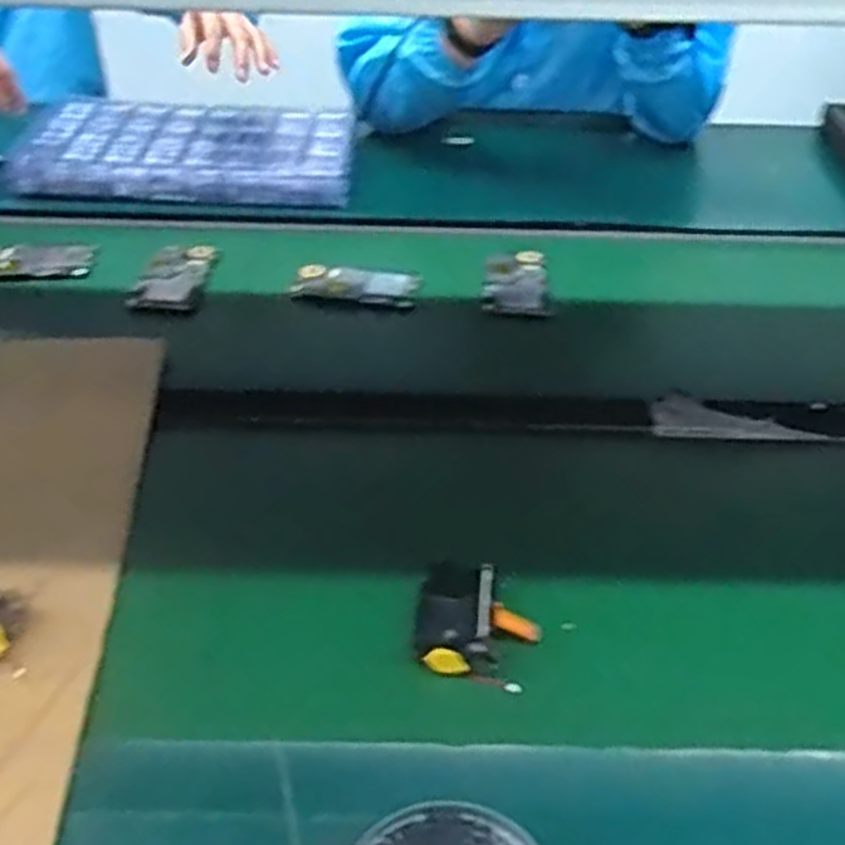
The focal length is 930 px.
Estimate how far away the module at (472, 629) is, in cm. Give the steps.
Opposite edges: (484, 562), (484, 681)
Real size ≈ 7.8 cm
Size in the image = 681 - 562 = 119 px
Depth = focal length · real size / size in the image = 930 · 7.8 / 119 = 61.0 cm
